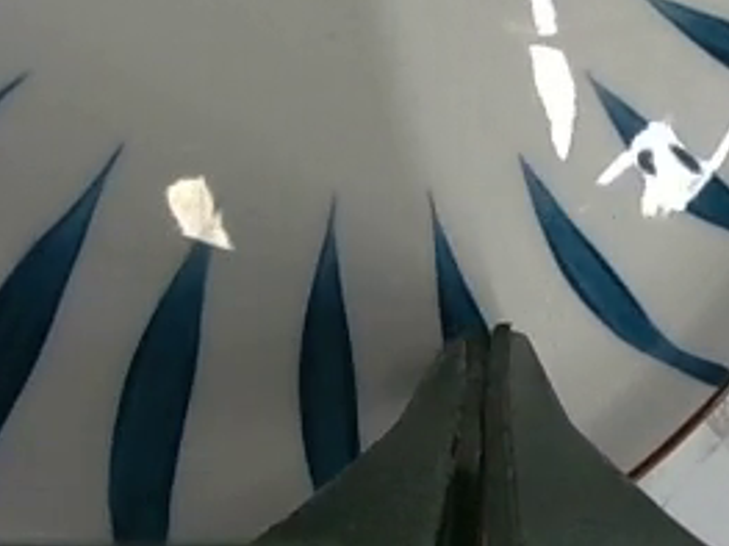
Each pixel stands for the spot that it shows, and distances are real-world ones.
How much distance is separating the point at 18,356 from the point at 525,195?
0.232 feet

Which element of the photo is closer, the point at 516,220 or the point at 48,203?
the point at 48,203

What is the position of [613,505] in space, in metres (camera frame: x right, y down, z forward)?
(0.020, 0.019, 0.086)

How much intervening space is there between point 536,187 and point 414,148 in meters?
0.021

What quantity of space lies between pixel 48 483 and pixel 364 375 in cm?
4.1

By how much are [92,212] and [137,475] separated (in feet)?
0.105

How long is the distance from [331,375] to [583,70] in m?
0.057

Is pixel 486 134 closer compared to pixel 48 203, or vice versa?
pixel 48 203

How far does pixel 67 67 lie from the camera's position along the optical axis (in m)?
0.124

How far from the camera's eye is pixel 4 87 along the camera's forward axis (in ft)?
0.395

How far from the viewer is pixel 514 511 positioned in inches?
3.38

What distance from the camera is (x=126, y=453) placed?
0.436 ft

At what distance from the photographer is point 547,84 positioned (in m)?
0.153

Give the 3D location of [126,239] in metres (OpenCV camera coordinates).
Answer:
(-0.027, -0.004, 0.129)

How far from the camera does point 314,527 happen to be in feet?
0.276

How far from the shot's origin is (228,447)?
0.139 m

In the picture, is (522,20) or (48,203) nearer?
(48,203)

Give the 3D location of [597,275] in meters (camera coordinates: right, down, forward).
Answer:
(0.036, 0.000, 0.163)

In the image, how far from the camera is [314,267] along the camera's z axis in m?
0.141

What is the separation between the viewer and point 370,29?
140 mm

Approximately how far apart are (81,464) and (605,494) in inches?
2.64
